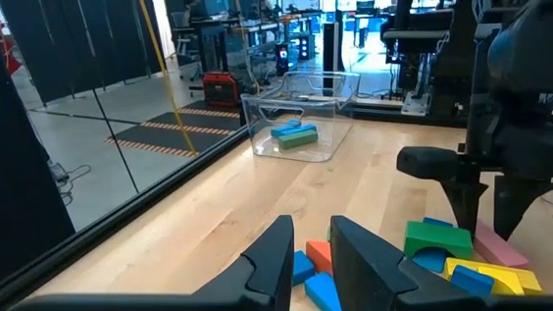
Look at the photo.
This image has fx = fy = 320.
Prompt: If this photo were flipped vertically, top to bottom, would the long blue block located at 302,264 be on the right or left side of the green block located at 427,235?
Response: left

Prompt: Suppose the picture were reflected as in a mirror. Where would the green block located at 427,235 sit relative to the gripper, right or left?
Response: left

